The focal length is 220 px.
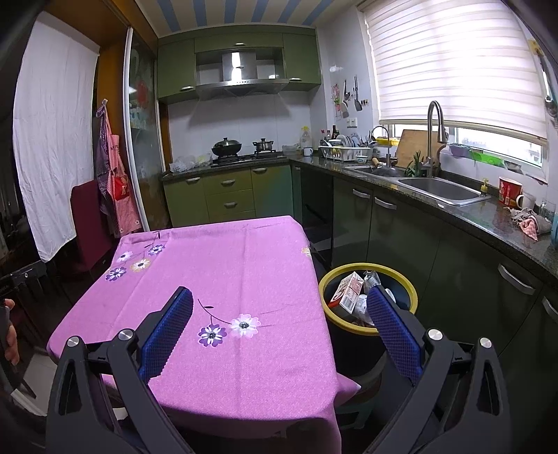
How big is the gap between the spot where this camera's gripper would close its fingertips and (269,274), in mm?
334

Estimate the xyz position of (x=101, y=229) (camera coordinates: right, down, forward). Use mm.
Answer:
(-1312, -9, 1215)

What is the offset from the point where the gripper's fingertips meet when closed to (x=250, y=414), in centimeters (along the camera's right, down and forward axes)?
(-3.3, 18.1, 5.5)

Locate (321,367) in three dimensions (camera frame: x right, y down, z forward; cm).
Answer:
(5.9, 18.3, 24.2)

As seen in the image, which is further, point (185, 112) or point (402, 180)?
point (185, 112)

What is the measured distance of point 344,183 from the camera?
3.716 feet

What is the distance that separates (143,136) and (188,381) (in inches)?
74.07

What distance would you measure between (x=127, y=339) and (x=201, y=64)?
2.79 m

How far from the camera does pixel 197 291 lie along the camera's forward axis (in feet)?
1.36

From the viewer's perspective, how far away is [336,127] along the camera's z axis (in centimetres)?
202.5

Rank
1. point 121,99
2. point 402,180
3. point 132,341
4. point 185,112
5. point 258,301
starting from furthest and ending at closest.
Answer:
point 185,112, point 121,99, point 402,180, point 258,301, point 132,341

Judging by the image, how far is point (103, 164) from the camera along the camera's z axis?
3.566 ft

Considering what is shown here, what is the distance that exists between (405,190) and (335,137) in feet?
4.62

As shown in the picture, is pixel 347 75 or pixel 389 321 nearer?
pixel 389 321

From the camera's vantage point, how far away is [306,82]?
188.5 centimetres

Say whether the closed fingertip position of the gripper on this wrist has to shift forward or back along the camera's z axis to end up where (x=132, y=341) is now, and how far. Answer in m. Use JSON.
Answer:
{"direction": "back", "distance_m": 0.069}

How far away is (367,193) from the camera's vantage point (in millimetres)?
924

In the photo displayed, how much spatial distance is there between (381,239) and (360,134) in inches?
48.61

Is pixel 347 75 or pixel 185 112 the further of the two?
pixel 185 112

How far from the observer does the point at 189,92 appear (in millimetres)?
1726

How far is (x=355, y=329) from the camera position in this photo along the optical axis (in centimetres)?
34.4

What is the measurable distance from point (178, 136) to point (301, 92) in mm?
1582

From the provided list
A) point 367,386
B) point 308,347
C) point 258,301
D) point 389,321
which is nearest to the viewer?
point 389,321

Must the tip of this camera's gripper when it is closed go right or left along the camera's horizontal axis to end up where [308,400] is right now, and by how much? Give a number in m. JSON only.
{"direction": "right", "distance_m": 0.036}

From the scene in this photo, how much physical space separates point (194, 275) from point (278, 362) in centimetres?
29.7

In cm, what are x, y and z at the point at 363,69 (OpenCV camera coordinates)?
(73.4, -137.2, 134.1)

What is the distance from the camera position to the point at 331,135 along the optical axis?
204.7 centimetres
